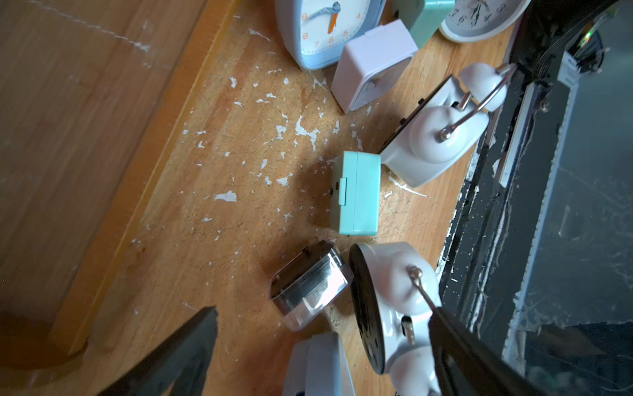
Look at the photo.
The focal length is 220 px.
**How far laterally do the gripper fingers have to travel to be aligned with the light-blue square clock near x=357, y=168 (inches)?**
That's 1.1 inches right.

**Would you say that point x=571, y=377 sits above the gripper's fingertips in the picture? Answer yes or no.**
No.

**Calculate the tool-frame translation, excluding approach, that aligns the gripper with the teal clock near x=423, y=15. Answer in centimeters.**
Shift 9.4 centimeters right and 13.1 centimeters up.

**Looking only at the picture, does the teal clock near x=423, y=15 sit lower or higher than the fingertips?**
In the picture, the teal clock near x=423, y=15 appears higher than the fingertips.

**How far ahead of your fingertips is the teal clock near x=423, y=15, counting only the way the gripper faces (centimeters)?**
Roughly 18.6 centimeters.

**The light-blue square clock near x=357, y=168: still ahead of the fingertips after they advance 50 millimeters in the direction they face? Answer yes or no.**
Yes

